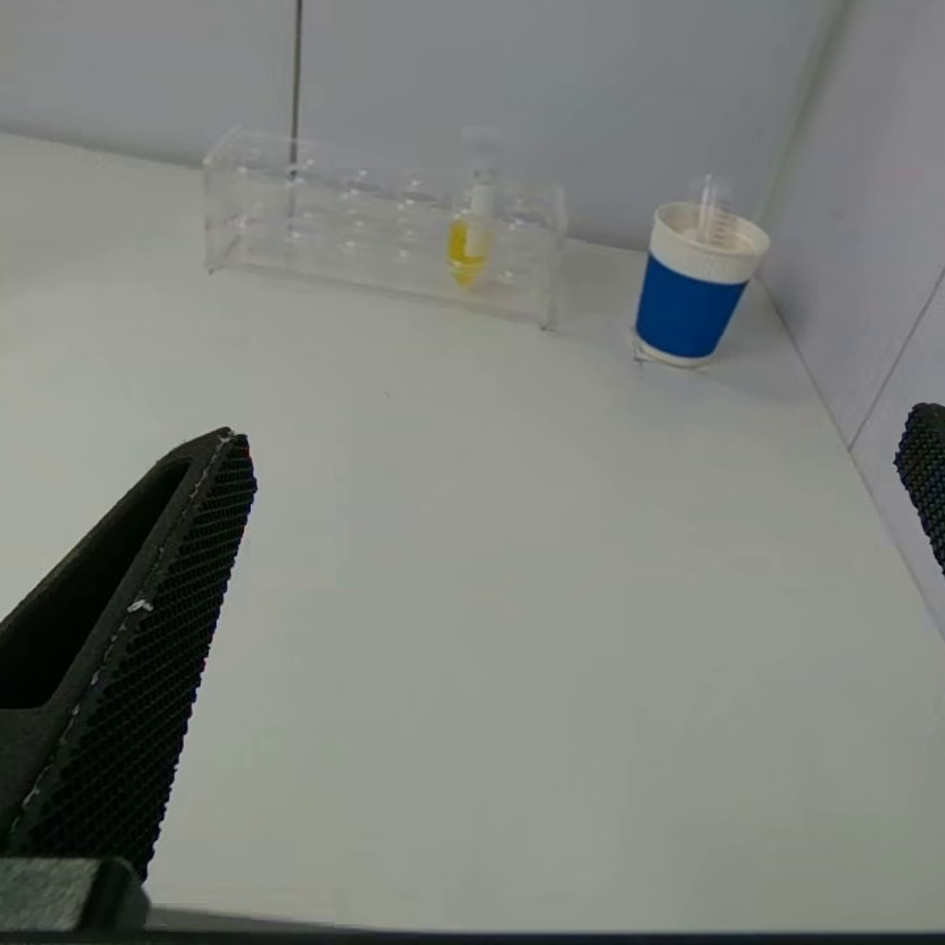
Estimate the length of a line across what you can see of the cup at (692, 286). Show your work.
Physical span ≈ 6.3 cm
Opposite edges: (644, 274), (738, 299)
Span in pixels = √((738 - 644)² + (299 - 274)²) = 97 px
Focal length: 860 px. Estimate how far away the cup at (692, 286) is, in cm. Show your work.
Depth = focal length × physical span / span in pixels = 860 × 6.3 / 97 = 55.9 cm
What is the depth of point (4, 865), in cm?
6.2
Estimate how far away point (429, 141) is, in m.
0.704
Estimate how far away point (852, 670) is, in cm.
39.7
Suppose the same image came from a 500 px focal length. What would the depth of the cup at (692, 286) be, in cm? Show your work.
Depth = focal length × physical span / span in pixels = 500 × 6.3 / 97 = 32.5 cm
